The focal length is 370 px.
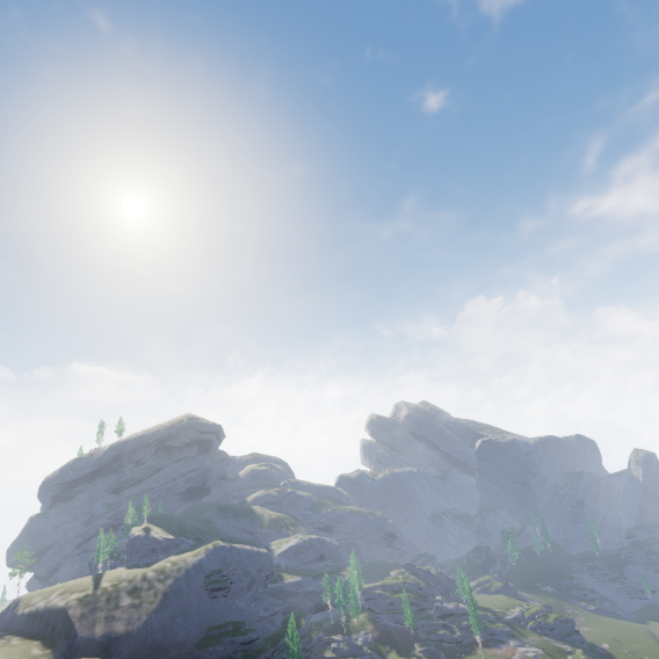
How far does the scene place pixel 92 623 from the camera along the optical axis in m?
74.8

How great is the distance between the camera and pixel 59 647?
7019 cm

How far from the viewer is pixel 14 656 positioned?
220 ft

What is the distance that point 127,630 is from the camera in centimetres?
7481

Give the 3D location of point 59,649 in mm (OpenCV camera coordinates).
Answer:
(-53809, 63646, 70009)

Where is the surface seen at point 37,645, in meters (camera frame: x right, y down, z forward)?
(-58.82, 63.65, 70.61)

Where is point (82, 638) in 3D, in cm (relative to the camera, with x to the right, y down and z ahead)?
(-5051, 6320, 7210)

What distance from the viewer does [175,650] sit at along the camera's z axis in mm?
76734

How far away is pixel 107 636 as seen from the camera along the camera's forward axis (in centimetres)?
7316

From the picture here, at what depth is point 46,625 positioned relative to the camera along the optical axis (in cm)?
7576

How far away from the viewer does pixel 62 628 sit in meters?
74.3

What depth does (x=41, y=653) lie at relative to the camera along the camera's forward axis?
68.6 meters
